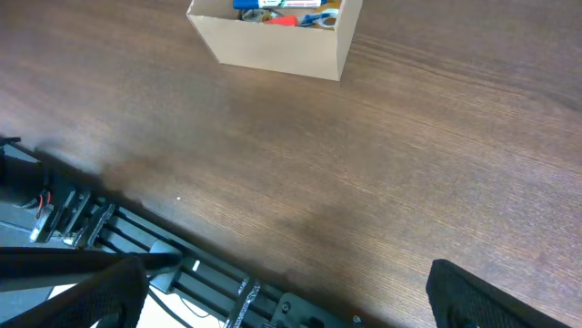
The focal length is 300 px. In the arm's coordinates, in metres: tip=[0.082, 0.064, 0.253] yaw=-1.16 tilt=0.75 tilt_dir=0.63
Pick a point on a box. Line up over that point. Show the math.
Box: pixel (287, 49)
Where the gripper would land: (333, 258)
Error right in the picture ≈ -0.044 m
Error up in the picture ≈ 0.246 m
Picture right, in the arm's axes = (cos(yaw), sin(yaw)) = (cos(-1.16), sin(-1.16)) = (0.399, -0.917)
Picture up, in the arm's axes = (-sin(yaw), cos(yaw)) = (0.917, 0.399)
Move = error right × picture right + error up × picture up = -0.044 × (0.399, -0.917) + 0.246 × (0.917, 0.399) = (0.208, 0.139) m
Target = tip + move = (0.082, 0.064) + (0.208, 0.139) = (0.290, 0.203) m
Distance to move = √(0.208² + 0.139²) = 0.250 m
Lined up before moving (within 0.02 m)? 0.250 ≥ 0.02, so no
